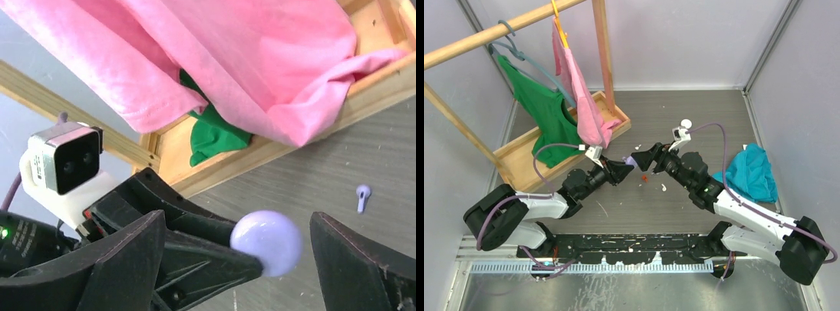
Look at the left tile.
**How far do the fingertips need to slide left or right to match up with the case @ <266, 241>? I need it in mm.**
19 mm right

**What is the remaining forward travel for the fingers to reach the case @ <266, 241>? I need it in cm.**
1.5 cm

